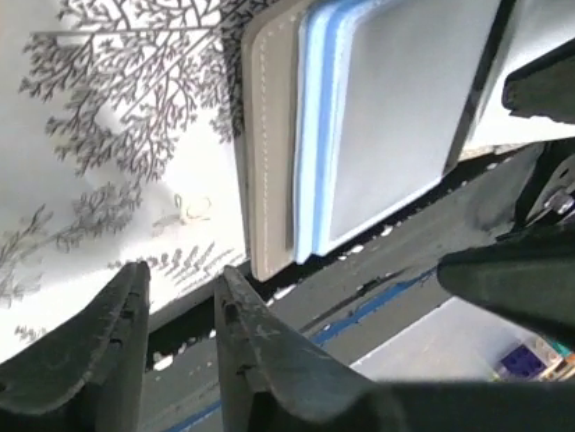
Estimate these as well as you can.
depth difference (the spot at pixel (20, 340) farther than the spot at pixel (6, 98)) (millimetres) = 51
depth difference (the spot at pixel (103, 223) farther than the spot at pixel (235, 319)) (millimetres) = 33
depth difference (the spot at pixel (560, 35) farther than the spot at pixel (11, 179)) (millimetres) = 80
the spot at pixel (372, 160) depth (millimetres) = 172
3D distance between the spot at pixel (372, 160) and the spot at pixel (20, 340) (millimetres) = 107
